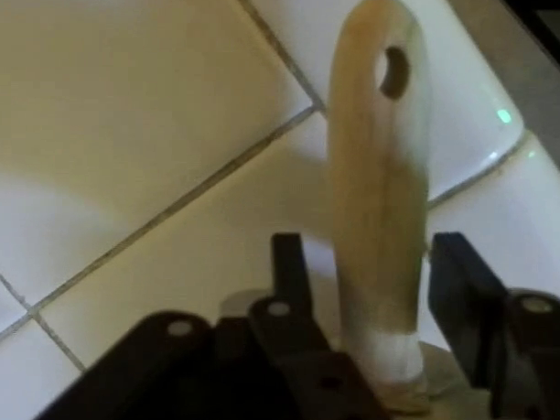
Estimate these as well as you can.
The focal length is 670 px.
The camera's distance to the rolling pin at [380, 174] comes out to 145 millimetres.
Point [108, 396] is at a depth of 100 millimetres.
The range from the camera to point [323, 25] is 174 millimetres.
